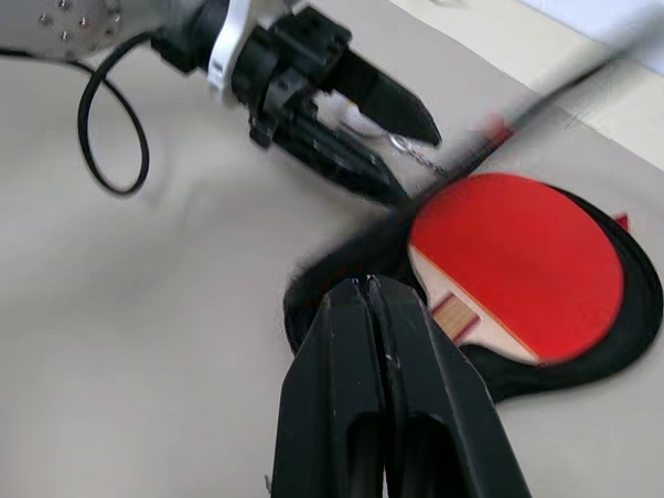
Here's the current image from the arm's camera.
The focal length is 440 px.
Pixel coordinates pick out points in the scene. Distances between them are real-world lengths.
[INFO] spatial distance the spot at <483, 393> to the spot at <261, 104>: 7.6in
[INFO] the spot at <261, 104> camera range: 8.8in
[INFO] distance from camera to the spot at <539, 195>: 11.9in
[INFO] line length the spot at <590, 335> to the spot at <617, 285>: 1.8in
[INFO] the spot at <404, 91> depth (from camera): 9.6in
[INFO] the spot at <590, 335> distance from viewpoint: 9.3in
[INFO] nearer item, the spot at <121, 10> vs the spot at <483, 393>: the spot at <483, 393>
